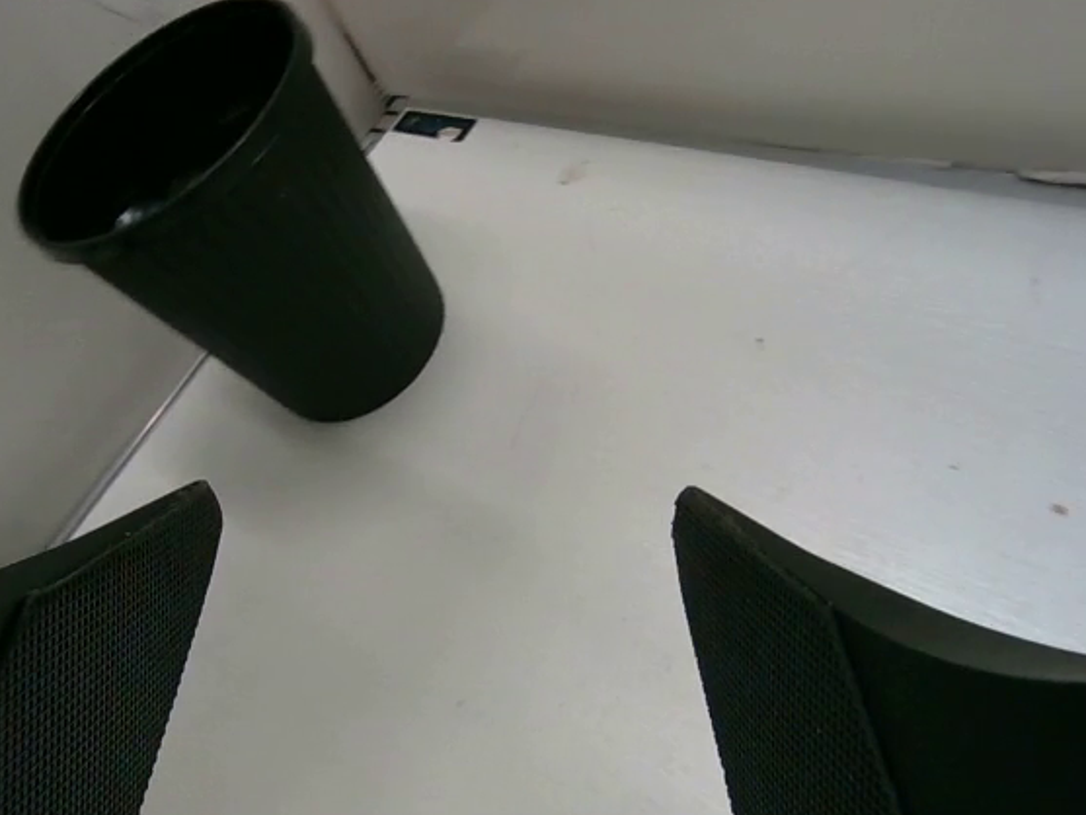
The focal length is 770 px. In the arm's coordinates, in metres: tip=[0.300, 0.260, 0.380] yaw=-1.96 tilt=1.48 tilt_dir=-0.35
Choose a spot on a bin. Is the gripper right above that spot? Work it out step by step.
Bin: at (310, 281)
Going straight down, the gripper lands at: (720, 777)
Gap right in the image: about -0.206 m
Gap up in the image: about 0.306 m
Image right, in the arm's axes = (cos(yaw), sin(yaw)) = (cos(-1.96), sin(-1.96)) = (-0.379, -0.925)
Image up, in the arm's axes = (-sin(yaw), cos(yaw)) = (0.925, -0.379)
Move = gap right * image right + gap up * image up = -0.206 * (-0.379, -0.925) + 0.306 * (0.925, -0.379) = (0.361, 0.075) m
Goal = tip + move = (0.300, 0.260) + (0.361, 0.075) = (0.661, 0.335) m
Distance to move = sqrt(0.361^2 + 0.075^2) = 0.369 m
Lined up (within 0.02 m)? 0.369 >= 0.02, so no
